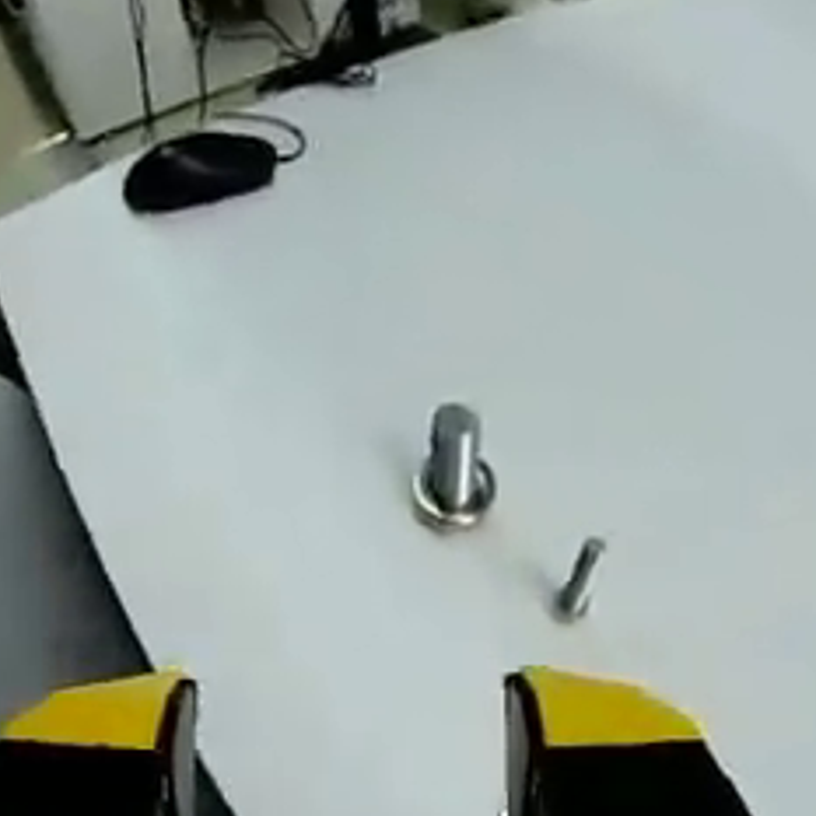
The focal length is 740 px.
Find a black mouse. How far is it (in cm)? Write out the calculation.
Location: (208, 166)
Edges: (125, 184), (276, 152)
Size in the image = √((276 - 125)² + (184 - 152)²) = 154 px
Actual size ≈ 11.1 cm
Distance = focal length × actual size / size in the image = 740 × 11.1 / 154 = 53.3 cm
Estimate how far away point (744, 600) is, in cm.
27.5
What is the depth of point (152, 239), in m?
0.491
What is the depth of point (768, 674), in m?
0.251
